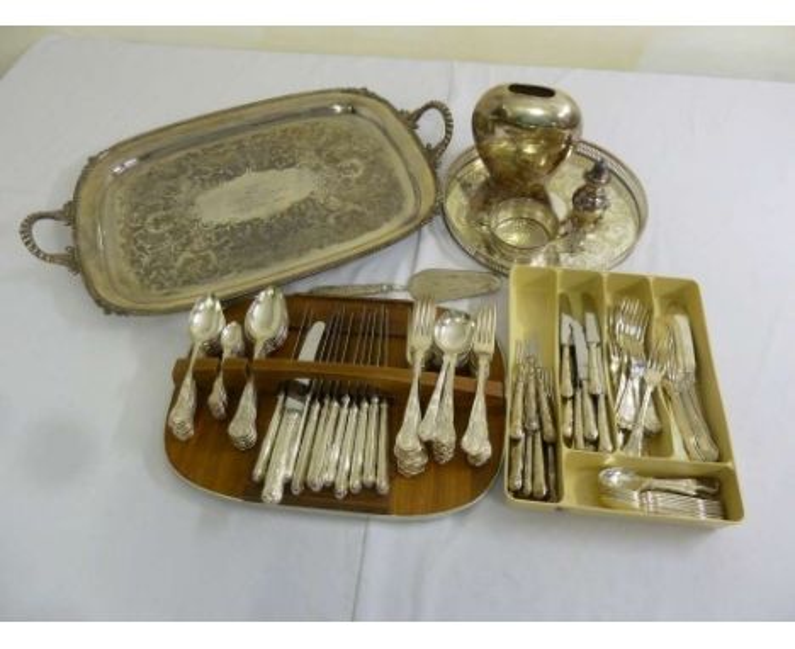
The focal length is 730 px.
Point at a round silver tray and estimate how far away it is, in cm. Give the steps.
Pixel: (561, 191)
Edges: (444, 209), (646, 218)
Apparent size = sqrt((646 - 444)^2 + (218 - 209)^2) = 202 px
Actual size ≈ 28.6 cm
Distance = focal length * actual size / apparent size = 730 * 28.6 / 202 = 103.4 cm
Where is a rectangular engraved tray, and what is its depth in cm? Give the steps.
Pixel: (245, 199)
Edges: (34, 253), (445, 145)
Apparent size = sqrt((445 - 34)^2 + (253 - 145)^2) = 425 px
Actual size ≈ 61.1 cm
Distance = focal length * actual size / apparent size = 730 * 61.1 / 425 = 104.9 cm
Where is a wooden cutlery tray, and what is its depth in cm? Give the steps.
Pixel: (386, 378)
Edges: (172, 401), (501, 435)
Apparent size = sqrt((501 - 172)^2 + (435 - 401)^2) = 331 px
Actual size ≈ 37.0 cm
Distance = focal length * actual size / apparent size = 730 * 37.0 / 331 = 81.6 cm
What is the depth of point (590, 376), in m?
0.86
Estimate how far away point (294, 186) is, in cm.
107.3
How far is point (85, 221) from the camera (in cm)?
100.2
